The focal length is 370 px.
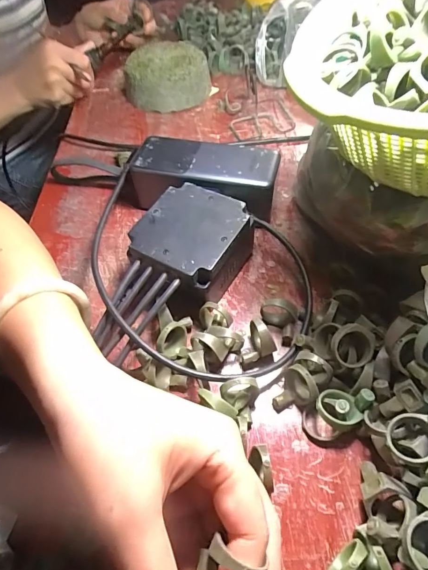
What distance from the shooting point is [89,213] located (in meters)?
0.36

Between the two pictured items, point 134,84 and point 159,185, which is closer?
point 159,185

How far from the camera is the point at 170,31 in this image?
57.6 centimetres

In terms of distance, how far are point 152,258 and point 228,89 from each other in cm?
33.3

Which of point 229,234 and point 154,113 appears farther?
point 154,113

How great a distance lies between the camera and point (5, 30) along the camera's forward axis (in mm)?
498

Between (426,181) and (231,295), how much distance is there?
156mm

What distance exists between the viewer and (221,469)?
0.15 m

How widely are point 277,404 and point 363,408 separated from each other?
5.2cm

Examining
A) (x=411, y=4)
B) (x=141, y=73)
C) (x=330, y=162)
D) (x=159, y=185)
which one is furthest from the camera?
(x=141, y=73)

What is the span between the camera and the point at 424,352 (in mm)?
202

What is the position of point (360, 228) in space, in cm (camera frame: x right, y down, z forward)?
(9.6, -3.7, 24.0)

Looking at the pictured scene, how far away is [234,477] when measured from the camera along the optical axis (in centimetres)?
15.5

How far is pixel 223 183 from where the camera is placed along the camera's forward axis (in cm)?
30.7

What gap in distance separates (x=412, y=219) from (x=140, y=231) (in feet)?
0.60

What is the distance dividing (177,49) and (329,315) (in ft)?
1.29

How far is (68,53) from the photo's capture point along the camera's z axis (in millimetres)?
436

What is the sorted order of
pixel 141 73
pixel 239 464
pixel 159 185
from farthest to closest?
1. pixel 141 73
2. pixel 159 185
3. pixel 239 464

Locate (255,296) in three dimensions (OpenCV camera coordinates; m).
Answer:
(0.033, 0.009, 0.294)

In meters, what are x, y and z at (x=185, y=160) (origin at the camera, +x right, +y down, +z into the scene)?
(-0.024, -0.108, 0.318)

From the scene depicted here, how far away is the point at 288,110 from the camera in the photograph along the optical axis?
448 millimetres

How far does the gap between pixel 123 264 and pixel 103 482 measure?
20.6 cm

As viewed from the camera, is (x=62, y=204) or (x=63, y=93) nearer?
(x=62, y=204)
